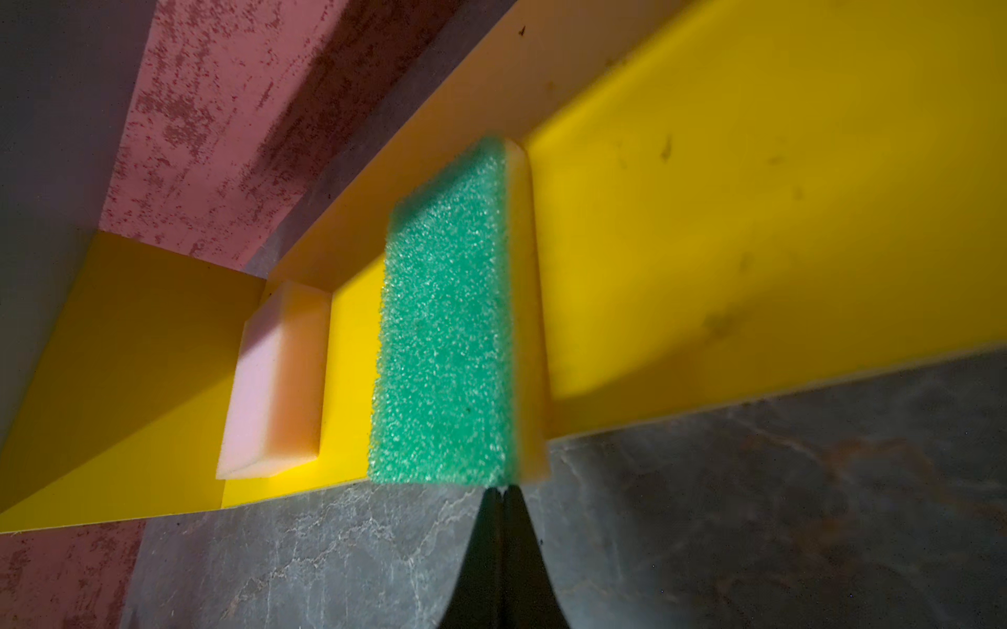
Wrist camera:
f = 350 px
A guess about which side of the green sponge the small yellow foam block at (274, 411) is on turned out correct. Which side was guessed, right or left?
left

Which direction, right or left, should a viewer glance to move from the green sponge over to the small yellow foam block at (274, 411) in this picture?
left

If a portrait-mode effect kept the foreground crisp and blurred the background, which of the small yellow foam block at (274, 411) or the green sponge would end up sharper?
the green sponge

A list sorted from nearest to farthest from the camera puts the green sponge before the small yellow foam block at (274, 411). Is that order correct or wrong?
correct

